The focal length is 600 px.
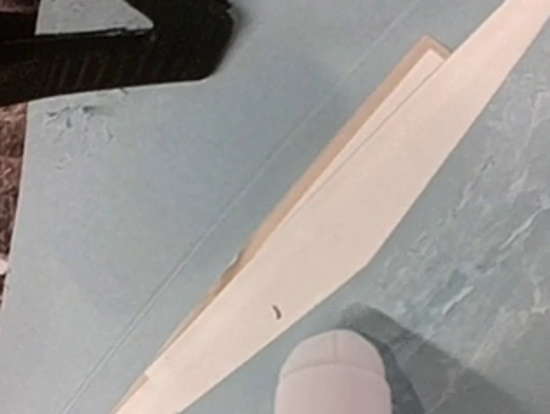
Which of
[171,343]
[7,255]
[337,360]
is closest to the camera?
[337,360]

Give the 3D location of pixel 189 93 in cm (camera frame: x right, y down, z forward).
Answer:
(-1.8, -2.4, 12.6)

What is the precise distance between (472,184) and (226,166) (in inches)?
1.94

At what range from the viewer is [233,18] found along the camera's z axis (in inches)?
4.83

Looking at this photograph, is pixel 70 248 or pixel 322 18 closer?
pixel 322 18

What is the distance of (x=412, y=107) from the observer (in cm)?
10.9

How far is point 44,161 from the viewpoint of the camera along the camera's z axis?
0.464 feet

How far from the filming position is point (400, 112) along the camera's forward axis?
110 millimetres

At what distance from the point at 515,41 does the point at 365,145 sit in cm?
3.5

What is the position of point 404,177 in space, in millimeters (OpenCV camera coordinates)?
(24, -6, 109)

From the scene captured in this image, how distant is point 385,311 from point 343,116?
3.8 cm

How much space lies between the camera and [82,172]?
0.449ft

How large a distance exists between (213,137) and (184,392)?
0.055 meters

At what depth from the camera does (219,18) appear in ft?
0.365

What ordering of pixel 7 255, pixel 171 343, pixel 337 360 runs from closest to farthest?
pixel 337 360
pixel 171 343
pixel 7 255

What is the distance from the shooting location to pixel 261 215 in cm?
11.9

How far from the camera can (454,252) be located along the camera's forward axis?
0.105 m

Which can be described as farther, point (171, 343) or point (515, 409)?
point (171, 343)

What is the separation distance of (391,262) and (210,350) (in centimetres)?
4.3

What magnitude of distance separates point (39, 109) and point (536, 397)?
0.426ft

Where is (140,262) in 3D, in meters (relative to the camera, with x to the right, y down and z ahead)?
(-0.030, 0.012, 0.130)

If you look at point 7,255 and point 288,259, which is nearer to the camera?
point 288,259

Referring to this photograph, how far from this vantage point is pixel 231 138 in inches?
4.81
